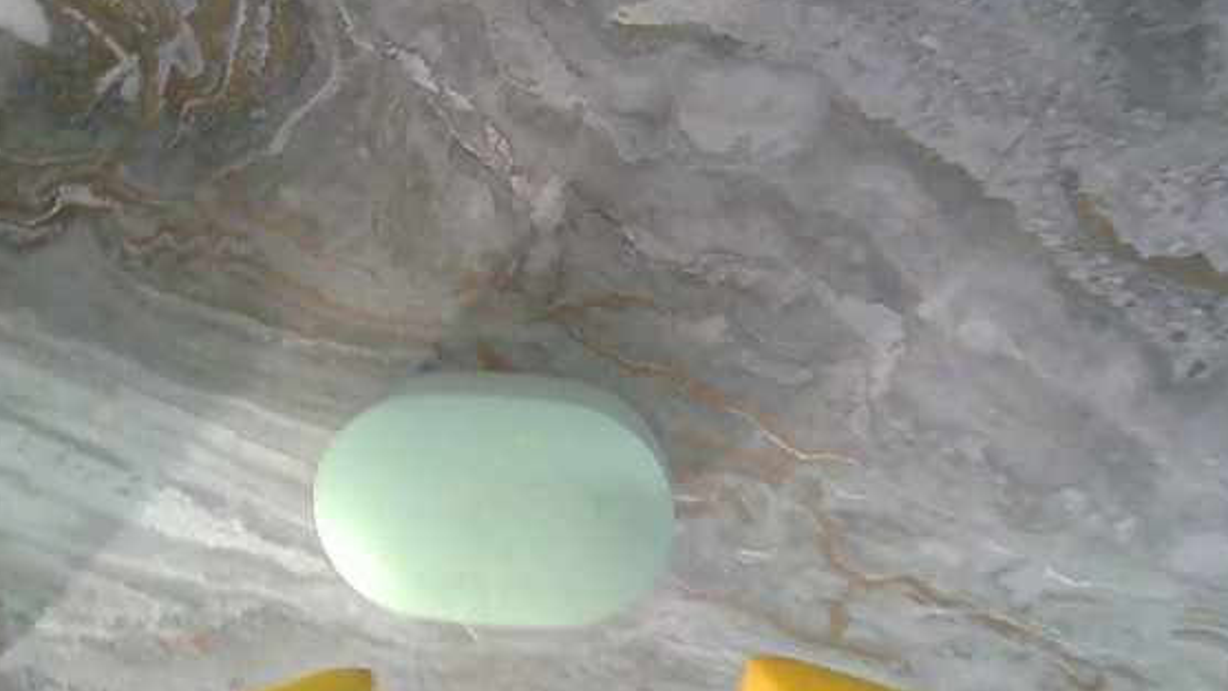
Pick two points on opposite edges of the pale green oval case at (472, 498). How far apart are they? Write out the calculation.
Real span ~ 6.1 cm
Edges: (314, 491), (671, 509)
Span in the image = sqrt((671 - 314)**2 + (509 - 491)**2) = 357 px
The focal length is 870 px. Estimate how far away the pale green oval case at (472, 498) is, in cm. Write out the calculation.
Depth = focal length * real span / span in the image = 870 * 6.1 / 357 = 14.9 cm
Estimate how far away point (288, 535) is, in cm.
17.0
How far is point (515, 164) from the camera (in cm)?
15.0
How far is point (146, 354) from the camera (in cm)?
16.3
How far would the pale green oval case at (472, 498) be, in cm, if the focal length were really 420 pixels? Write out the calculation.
Depth = focal length * real span / span in the image = 420 * 6.1 / 357 = 7.2 cm
